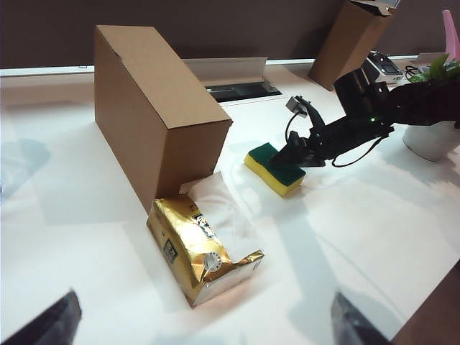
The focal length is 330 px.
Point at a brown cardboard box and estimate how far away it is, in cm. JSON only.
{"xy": [163, 127], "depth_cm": 36.6}
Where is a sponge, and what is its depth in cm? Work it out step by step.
Pixel: (283, 180)
Endpoints: (250, 150), (296, 186)
Span in the image = √((296 − 250)² + (186 − 150)²) = 58 px
Actual span ≈ 11.0 cm
Distance = focal length × actual span / span in the image = 330 × 11.0 / 58 = 62.6 cm
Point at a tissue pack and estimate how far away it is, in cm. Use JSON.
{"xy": [203, 269], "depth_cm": 38.3}
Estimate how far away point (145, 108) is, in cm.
39.3
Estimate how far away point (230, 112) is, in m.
0.750
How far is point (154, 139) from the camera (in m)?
0.392
